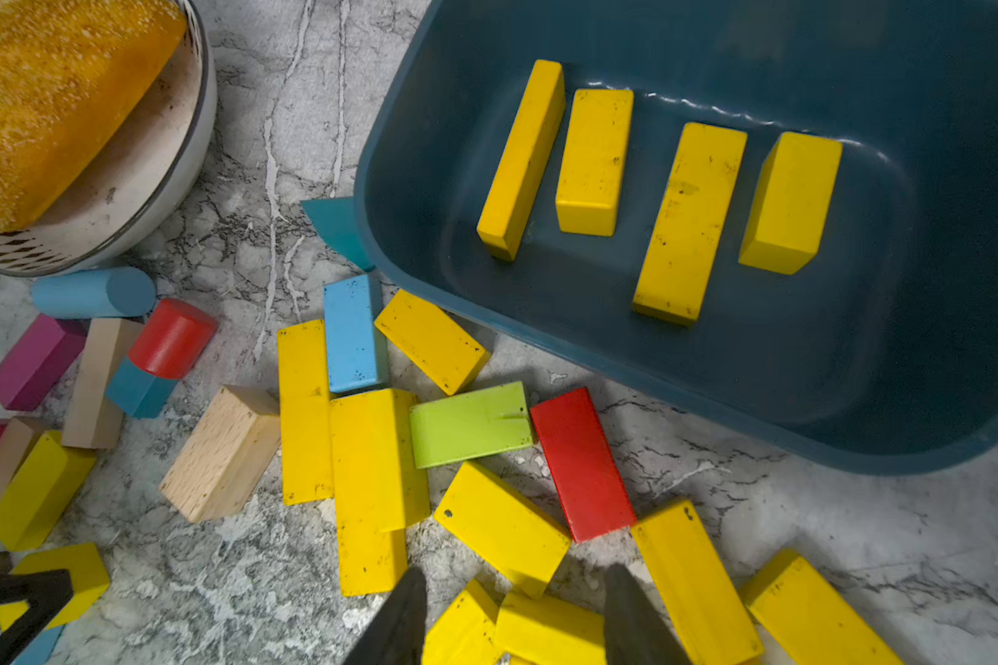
Relative to where the jaws point in the wrist view, the blue tub at [994, 306] is 4.1cm up.
The horizontal offset in the image from the tool tip to the blue tub at [994, 306] is 15.9cm right.
The depth of the blue tub at [994, 306] is 13.8cm.
